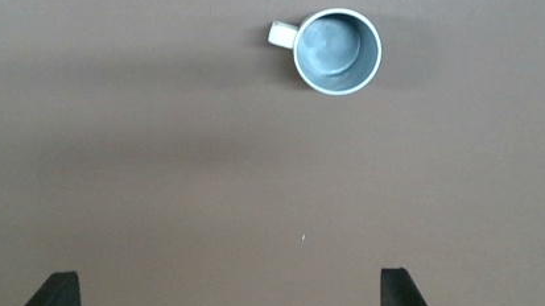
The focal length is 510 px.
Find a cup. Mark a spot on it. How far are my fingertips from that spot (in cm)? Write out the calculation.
Where the fingertips would meet: at (232, 277), depth ≈ 16.4 cm
Cup: at (334, 46), depth ≈ 57.0 cm
Ahead = object depth - fingertip depth = 57.0 - 16.4 = 40.6 cm
Right of the fingertips ≈ 8.7 cm
Down from the fingertips ≈ -11.0 cm
Distance = √(ahead² + right² + down²) = √(40.6² + 8.7² + (-11.0)²) = 43.0 cm
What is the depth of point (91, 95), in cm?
59.4
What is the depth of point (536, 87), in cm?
57.4
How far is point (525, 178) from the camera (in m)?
0.60
